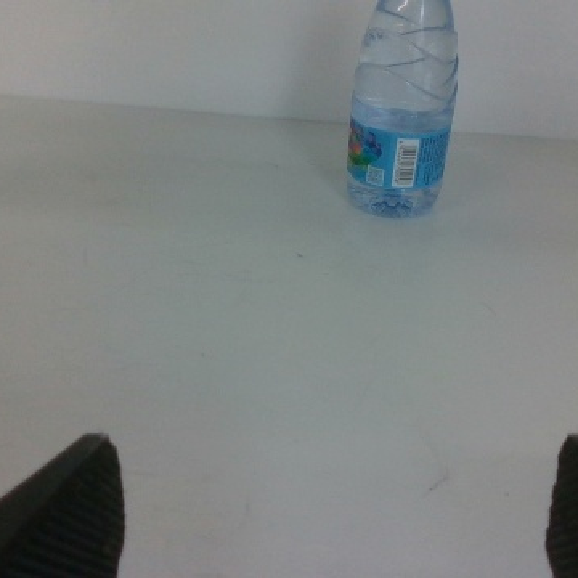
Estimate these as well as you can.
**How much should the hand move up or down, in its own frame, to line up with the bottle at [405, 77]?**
Up 4.3 cm

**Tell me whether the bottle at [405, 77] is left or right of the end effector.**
Right

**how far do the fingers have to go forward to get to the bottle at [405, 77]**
35.4 cm

